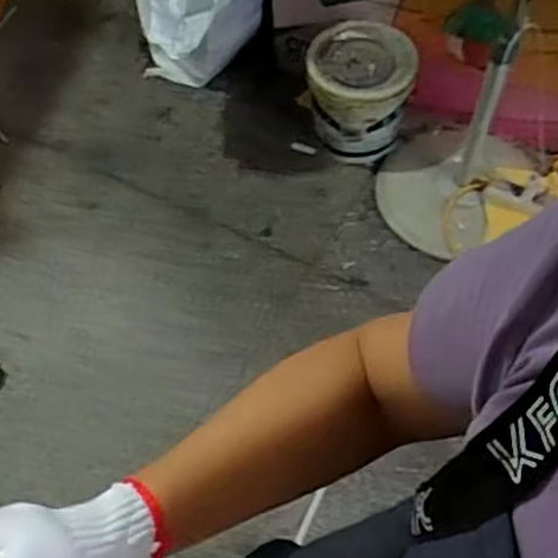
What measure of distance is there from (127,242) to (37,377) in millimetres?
358

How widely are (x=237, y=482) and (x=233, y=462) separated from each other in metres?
0.013

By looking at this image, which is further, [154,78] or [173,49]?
[154,78]

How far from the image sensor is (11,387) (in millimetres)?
1547

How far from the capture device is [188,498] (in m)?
0.405

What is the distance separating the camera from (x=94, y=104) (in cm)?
194.1

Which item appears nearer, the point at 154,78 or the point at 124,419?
the point at 124,419

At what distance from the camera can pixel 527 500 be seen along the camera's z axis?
28.5 centimetres

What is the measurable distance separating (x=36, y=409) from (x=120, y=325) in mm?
247

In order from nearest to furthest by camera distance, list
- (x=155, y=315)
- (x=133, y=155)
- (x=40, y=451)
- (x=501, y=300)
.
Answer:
(x=501, y=300) → (x=40, y=451) → (x=155, y=315) → (x=133, y=155)

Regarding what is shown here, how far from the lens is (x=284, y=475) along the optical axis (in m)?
0.438

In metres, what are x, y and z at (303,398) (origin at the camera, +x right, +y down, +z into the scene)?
(0.014, 0.069, 0.438)

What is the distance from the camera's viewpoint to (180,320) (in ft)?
5.326

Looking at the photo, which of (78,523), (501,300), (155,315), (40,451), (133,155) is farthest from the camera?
(133,155)

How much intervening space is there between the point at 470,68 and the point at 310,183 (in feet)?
1.426

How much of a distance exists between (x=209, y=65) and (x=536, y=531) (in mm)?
1782

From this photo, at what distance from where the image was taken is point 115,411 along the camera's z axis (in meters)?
1.540

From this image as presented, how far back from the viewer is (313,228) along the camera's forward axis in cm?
173.8

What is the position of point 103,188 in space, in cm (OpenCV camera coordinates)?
(-40.8, -20.9, 177.0)

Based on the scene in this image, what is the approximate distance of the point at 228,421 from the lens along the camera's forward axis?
0.429 meters

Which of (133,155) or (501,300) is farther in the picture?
(133,155)

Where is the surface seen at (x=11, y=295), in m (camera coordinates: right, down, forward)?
(-0.586, 0.036, 1.653)

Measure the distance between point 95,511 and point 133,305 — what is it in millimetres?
1284
